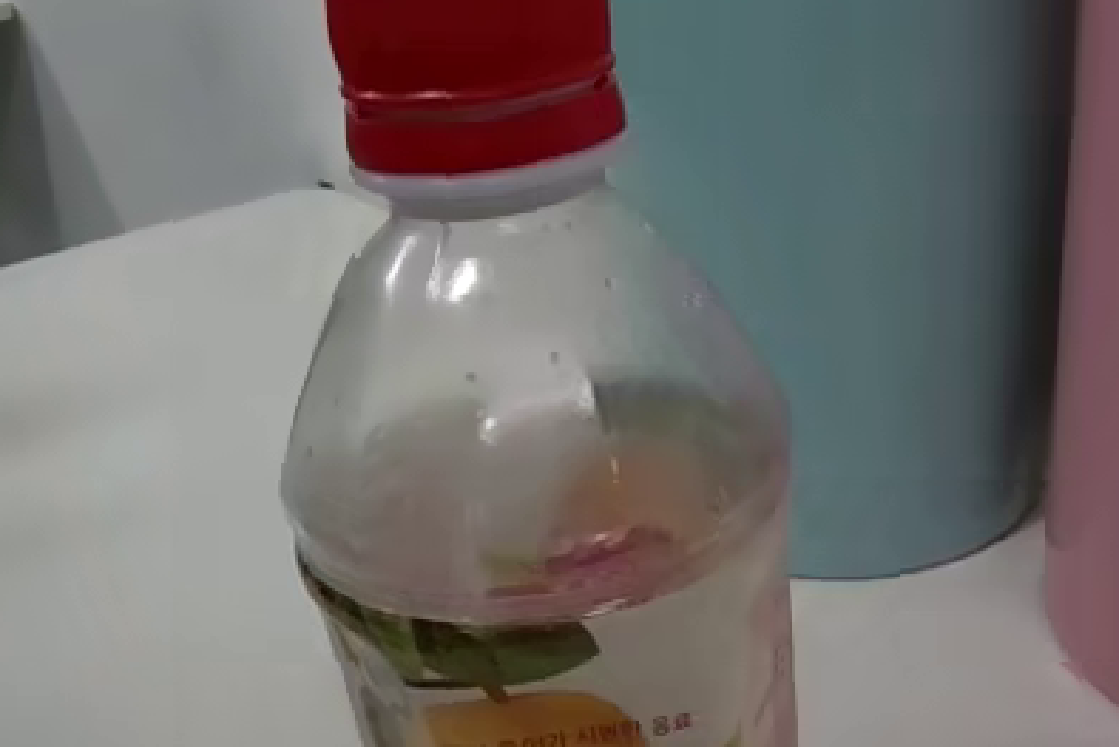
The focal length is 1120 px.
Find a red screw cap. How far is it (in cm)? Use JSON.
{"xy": [472, 52], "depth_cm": 11.1}
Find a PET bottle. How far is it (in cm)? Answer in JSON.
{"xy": [546, 651], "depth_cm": 12.8}
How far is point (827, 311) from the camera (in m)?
0.311
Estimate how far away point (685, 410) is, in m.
0.129
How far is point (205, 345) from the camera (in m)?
0.599
